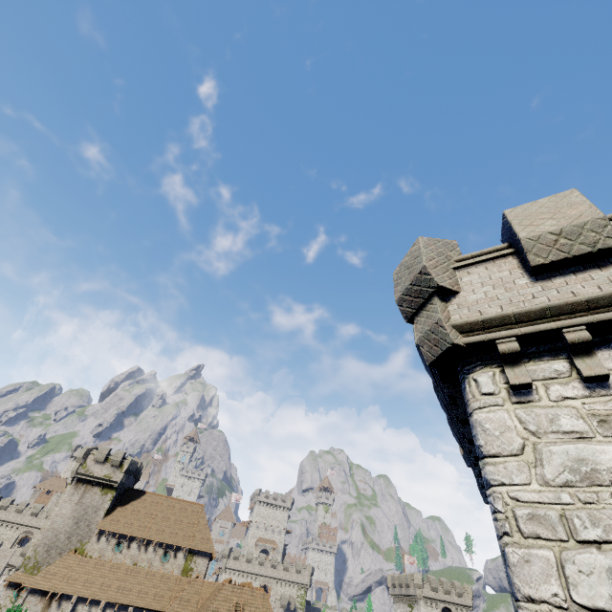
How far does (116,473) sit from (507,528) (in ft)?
174

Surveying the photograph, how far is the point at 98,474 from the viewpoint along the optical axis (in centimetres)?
4266

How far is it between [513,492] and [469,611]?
7661 centimetres

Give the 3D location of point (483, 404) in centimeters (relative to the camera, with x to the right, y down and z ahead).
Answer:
(314, 175, 541)

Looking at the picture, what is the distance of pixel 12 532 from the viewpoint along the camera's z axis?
61625mm

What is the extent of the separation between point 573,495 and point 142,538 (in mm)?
51936

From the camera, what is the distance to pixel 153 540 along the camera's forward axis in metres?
40.0

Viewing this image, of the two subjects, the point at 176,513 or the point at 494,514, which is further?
the point at 176,513

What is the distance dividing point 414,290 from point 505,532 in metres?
4.64

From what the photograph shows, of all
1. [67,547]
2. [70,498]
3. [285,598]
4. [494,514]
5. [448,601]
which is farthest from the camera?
[285,598]

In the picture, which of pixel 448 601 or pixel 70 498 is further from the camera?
pixel 448 601

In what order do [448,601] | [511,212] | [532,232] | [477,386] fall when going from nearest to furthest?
1. [477,386]
2. [532,232]
3. [511,212]
4. [448,601]

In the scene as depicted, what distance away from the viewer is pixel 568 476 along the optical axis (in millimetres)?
4246

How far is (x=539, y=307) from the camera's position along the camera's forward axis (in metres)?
5.54

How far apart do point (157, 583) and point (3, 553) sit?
45345mm

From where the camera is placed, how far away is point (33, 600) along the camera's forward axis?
106 ft

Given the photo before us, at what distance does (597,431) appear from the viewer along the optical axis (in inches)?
174

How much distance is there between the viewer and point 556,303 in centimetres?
543

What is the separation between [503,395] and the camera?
533cm

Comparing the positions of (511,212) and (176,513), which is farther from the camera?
(176,513)

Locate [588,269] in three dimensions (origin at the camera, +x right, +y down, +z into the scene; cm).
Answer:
(522, -68, 566)

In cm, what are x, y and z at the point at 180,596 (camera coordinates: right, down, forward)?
(-1397, 3225, 3400)

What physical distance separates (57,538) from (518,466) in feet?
179
